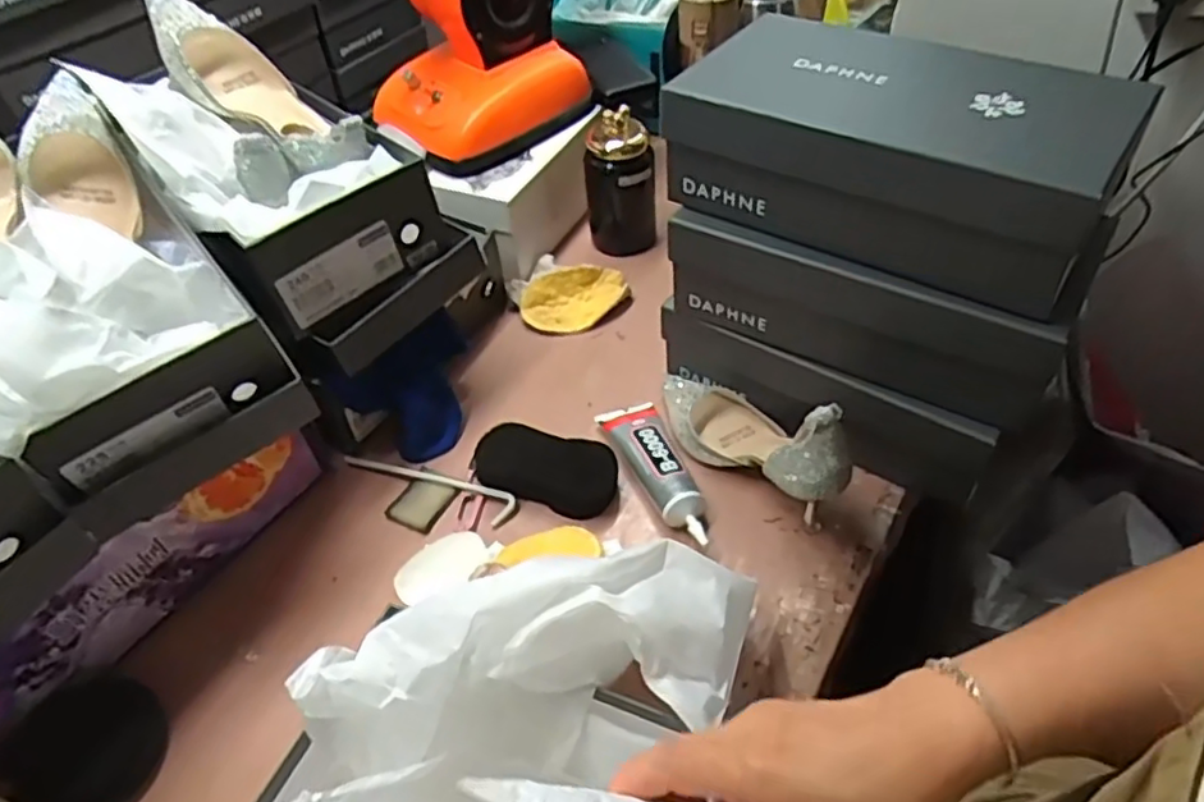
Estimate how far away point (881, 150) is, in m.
0.53
